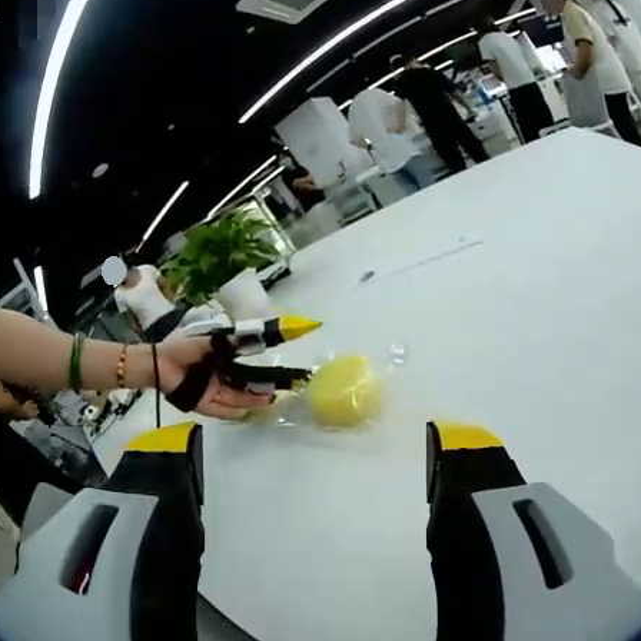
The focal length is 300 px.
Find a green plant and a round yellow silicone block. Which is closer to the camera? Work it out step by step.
Green plant: at (228, 245), depth: about 85.2 cm
Round yellow silicone block: at (345, 388), depth: about 28.8 cm
Comparison: 28.8 < 85.2
Closer: round yellow silicone block
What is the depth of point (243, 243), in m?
0.875
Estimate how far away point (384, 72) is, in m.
4.780
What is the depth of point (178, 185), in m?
4.732
